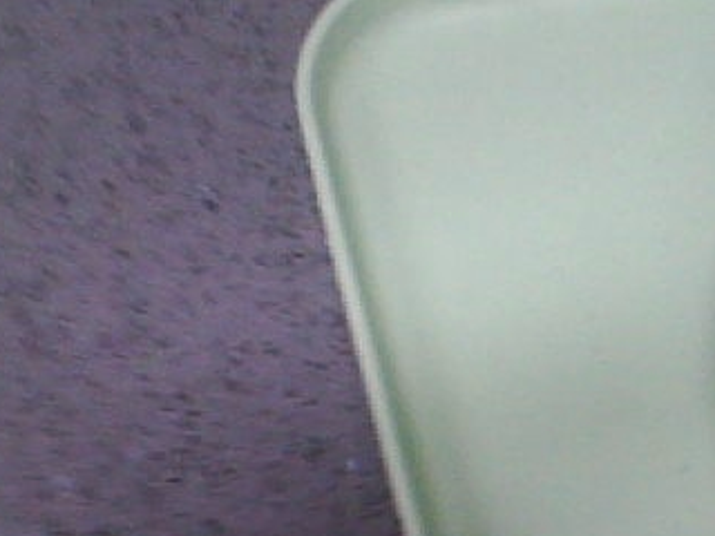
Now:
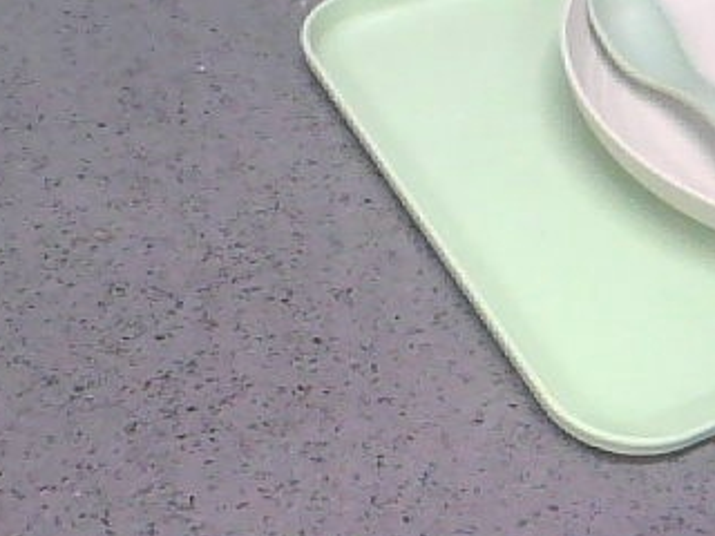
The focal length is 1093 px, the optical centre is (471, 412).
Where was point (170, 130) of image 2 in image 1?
[29, 217]
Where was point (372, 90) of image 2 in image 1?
[409, 200]
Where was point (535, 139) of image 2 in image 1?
[675, 396]
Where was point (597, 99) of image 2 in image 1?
out of view
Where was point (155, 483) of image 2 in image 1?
out of view
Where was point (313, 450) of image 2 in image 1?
out of view
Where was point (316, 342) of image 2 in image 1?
out of view
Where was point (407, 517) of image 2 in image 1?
out of view
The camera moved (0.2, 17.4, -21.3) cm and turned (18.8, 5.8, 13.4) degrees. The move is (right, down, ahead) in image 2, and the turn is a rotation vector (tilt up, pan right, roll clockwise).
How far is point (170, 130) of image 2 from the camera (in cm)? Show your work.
In image 1: (29, 217)
Lens distortion: small
Corrected for the turn = (29, 217) rotated by (-18.8, -5.8, -13.4) degrees = (-104, 704)
Parallax in y = 704 - 130 = 574 px
Pixels from centre = 704 - 412 = 292 px
Depth = (focal length * move down - pixels from centre * move ahead) / parallax = (1093 * 17.4 - 292 * (-21.3)) / 574 = (19018.2 - (-6219.6)) / 574 = 25237.8 / 574 = 44.0 cm
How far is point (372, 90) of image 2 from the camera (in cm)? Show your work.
In image 1: (409, 200)
Lens distortion: small
Corrected for the turn = (409, 200) rotated by (-18.8, -5.8, -13.4) degrees = (292, 592)
Parallax in y = 592 - 90 = 502 px
Pixels from centre = 592 - 412 = 180 px
Depth = (focal length * move down - pixels from centre * move ahead) / parallax = (1093 * 17.4 - 180 * (-21.3)) / 502 = (19018.2 - (-3834)) / 502 = 22852.2 / 502 = 45.5 cm
